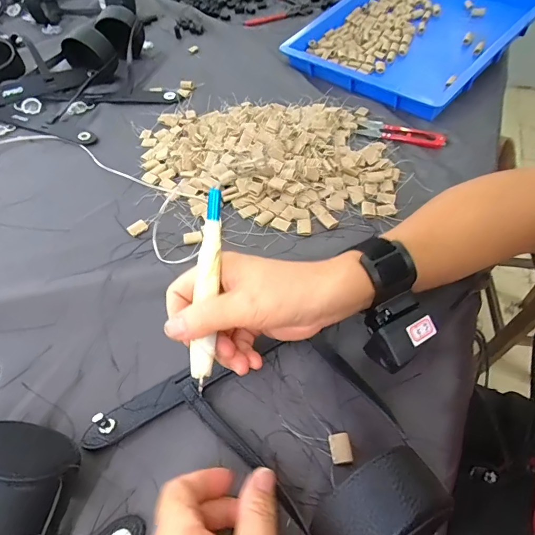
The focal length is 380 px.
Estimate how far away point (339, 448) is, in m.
0.28
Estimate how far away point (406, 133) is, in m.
0.50
